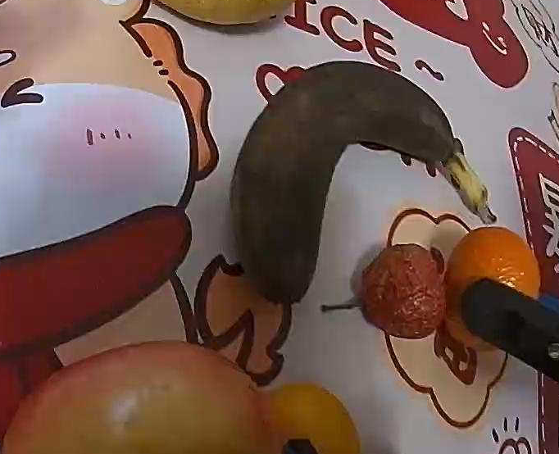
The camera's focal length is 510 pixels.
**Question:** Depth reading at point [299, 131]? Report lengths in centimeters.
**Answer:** 16.4 cm

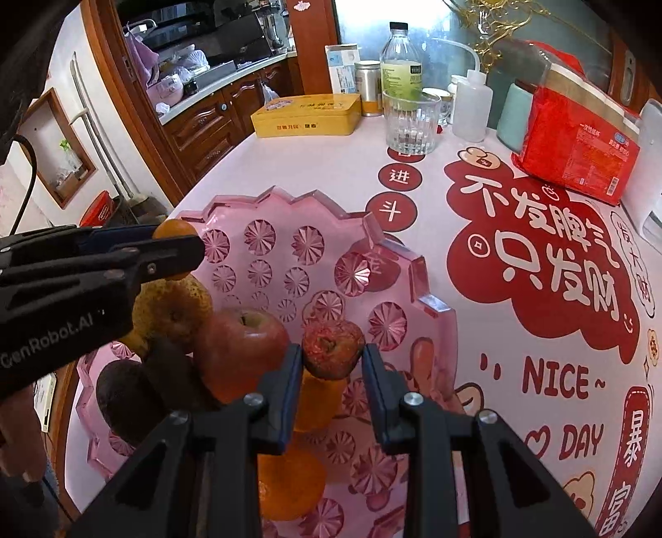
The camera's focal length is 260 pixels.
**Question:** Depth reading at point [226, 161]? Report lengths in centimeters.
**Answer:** 37.2 cm

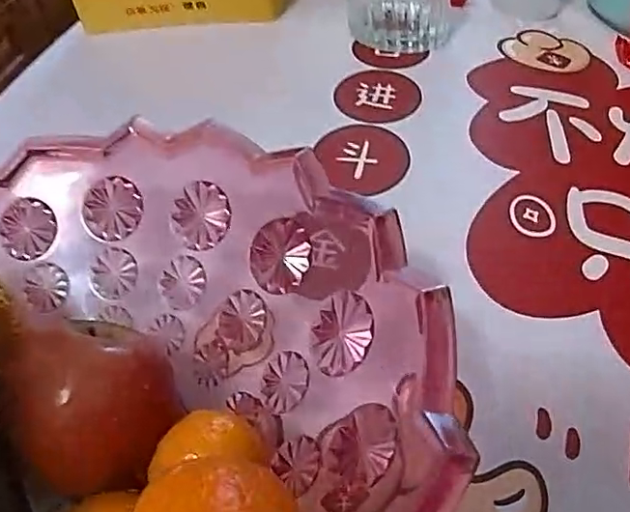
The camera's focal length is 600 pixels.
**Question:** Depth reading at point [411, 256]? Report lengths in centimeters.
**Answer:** 28.3 cm

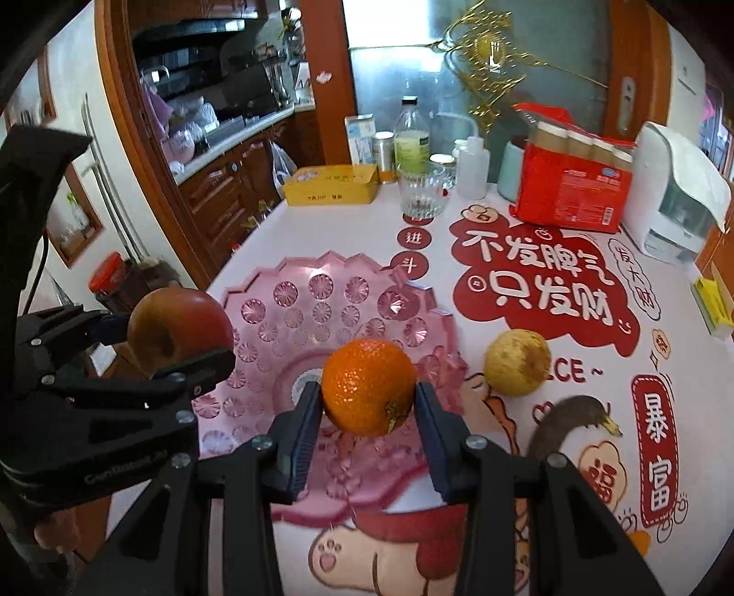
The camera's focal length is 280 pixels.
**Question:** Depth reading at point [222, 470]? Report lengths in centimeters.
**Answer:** 6.4 cm

